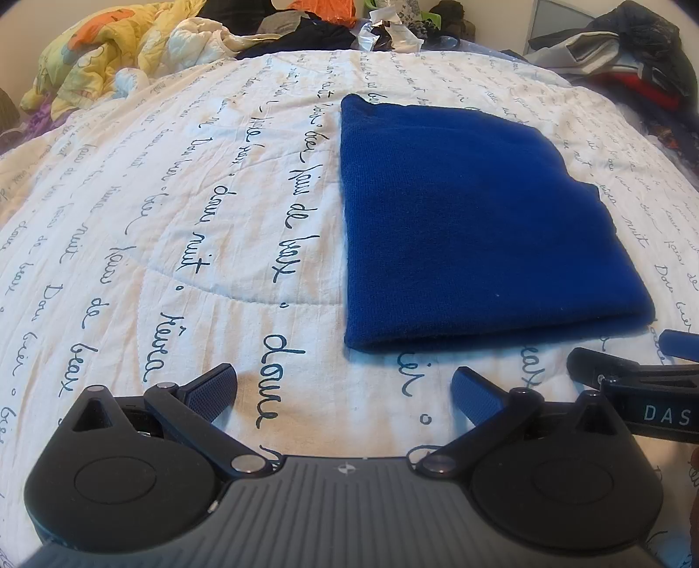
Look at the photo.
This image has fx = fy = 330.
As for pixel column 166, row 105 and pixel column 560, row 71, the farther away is pixel column 560, row 71.
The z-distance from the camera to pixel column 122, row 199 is two hundred forty-three millimetres.
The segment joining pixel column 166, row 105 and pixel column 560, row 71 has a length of one thousand eight hundred twenty-nine millimetres.
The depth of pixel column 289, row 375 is one hundred fifty-one millimetres.
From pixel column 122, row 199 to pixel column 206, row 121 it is one hundred sixty-three millimetres.
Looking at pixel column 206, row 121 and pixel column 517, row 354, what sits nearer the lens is pixel column 517, row 354.
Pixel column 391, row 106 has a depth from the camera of three hundred seven millimetres.
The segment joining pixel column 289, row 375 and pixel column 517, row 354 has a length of one hundred twenty-one millimetres.
